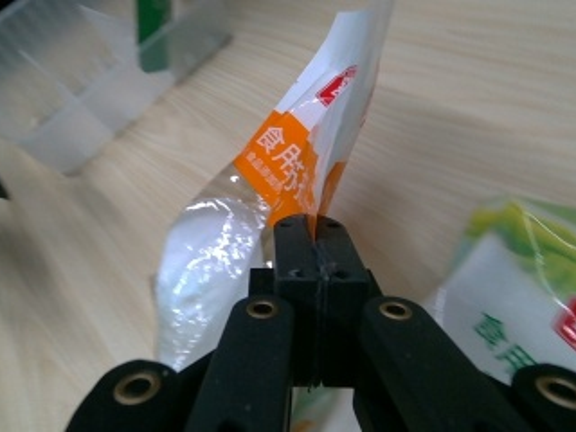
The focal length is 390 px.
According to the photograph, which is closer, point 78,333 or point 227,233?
point 227,233

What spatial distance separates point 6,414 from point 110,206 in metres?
0.15

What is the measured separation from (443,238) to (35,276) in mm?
279

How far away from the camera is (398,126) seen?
25.3 cm

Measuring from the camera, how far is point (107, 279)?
256mm

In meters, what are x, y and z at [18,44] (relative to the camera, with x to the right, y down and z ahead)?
(-0.263, -0.168, 0.365)

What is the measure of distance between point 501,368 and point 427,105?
0.18 meters

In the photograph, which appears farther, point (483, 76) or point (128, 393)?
point (483, 76)

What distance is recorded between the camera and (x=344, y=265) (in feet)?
0.27

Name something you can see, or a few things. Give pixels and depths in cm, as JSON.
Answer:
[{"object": "container", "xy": [67, 81], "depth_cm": 40.6}, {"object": "green bag", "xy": [553, 290], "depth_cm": 14.0}]

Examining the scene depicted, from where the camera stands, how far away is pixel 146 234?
268 millimetres

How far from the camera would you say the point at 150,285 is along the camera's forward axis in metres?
0.24

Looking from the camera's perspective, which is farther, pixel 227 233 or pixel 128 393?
pixel 227 233

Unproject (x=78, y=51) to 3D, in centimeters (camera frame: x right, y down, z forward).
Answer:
(-22.3, -17.5, 40.1)

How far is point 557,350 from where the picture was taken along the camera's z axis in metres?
0.13

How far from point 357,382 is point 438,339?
2.1cm

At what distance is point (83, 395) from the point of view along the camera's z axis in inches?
8.36

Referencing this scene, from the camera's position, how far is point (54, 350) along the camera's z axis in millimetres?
236
